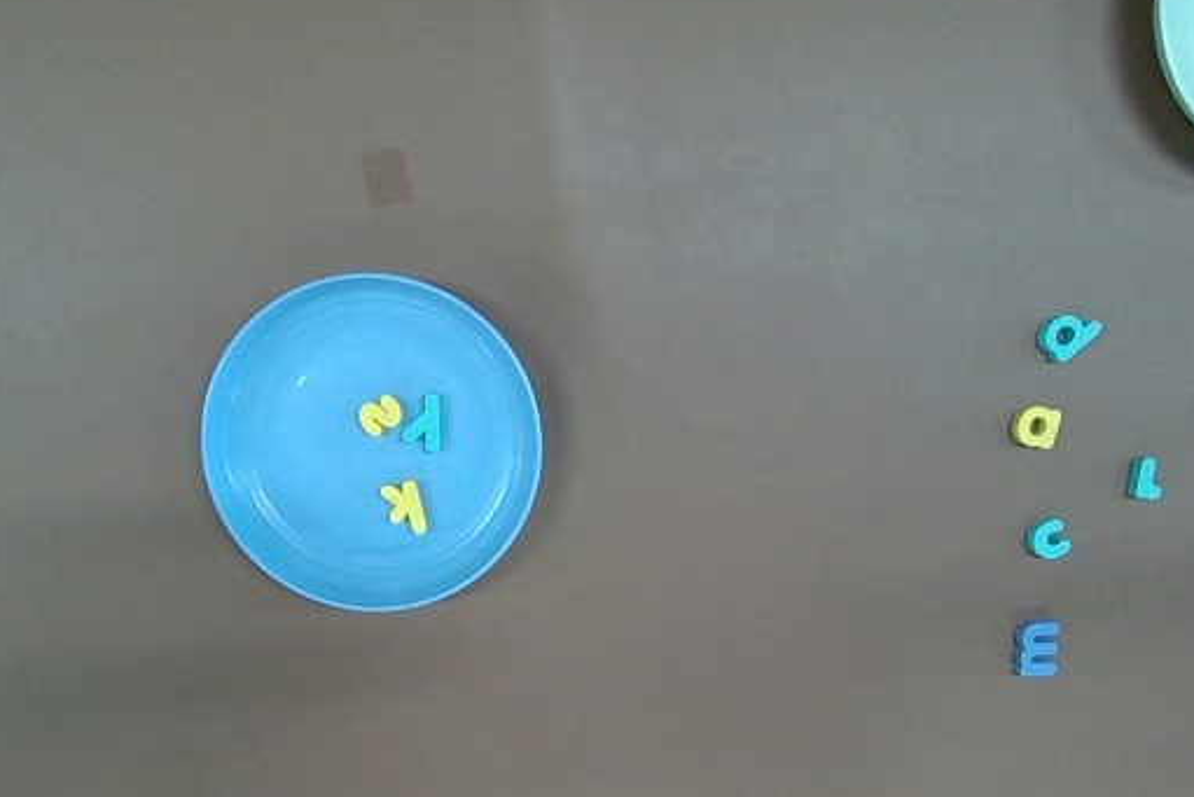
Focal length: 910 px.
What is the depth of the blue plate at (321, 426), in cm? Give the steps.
Physical size ≈ 19.7 cm
Edges: (202, 442), (540, 442)
Size in the image = 540 − 202 = 338 px
Distance from the camera = focal length × physical size ÷ size in the image = 910 × 19.7 ÷ 338 = 53.0 cm
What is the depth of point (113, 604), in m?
0.569
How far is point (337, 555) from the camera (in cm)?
55.7
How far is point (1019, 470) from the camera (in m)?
0.560
